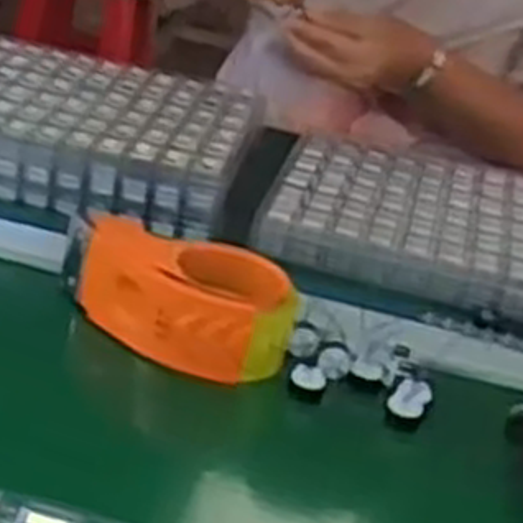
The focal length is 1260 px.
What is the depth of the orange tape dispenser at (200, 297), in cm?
84.4
